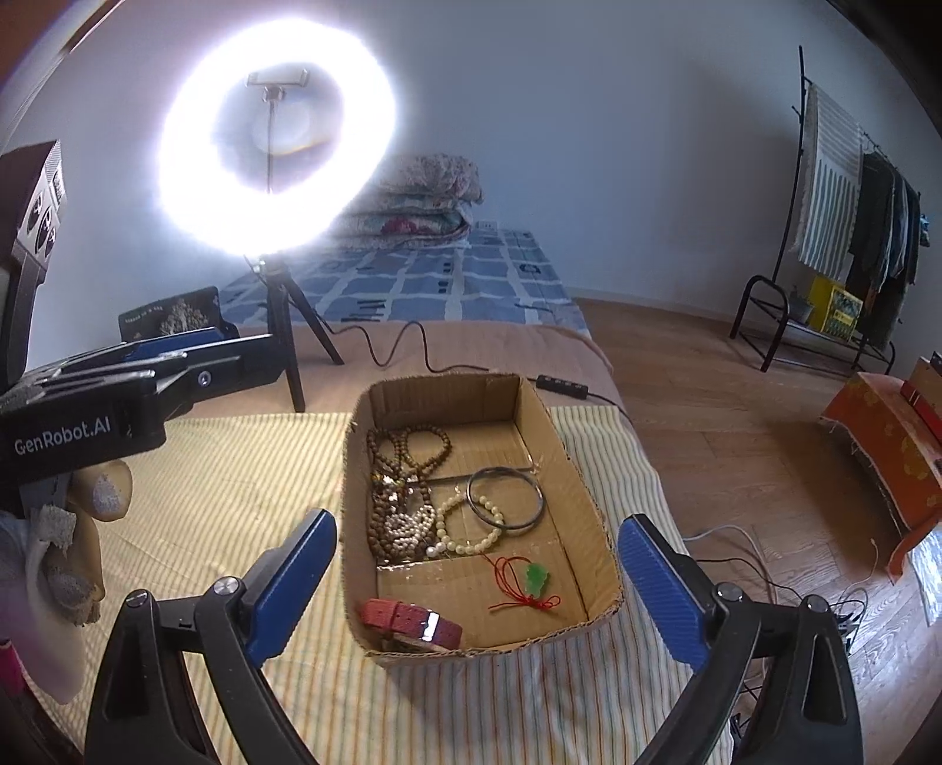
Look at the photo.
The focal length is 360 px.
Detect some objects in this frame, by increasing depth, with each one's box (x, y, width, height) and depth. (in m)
- red leather strap: [360, 598, 102, 52]; 0.178 m
- striped towel: [42, 407, 649, 358]; 0.302 m
- cardboard box: [341, 374, 282, 290]; 0.397 m

